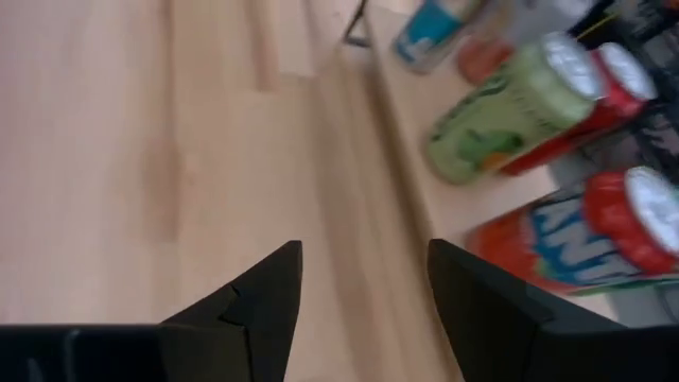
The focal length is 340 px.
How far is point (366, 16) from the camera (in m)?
0.360
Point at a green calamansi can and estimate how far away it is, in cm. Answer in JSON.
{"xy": [534, 100], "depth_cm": 22.3}
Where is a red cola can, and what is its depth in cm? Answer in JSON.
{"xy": [628, 83], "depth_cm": 25.7}
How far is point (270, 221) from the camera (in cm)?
27.0
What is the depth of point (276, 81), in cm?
33.1
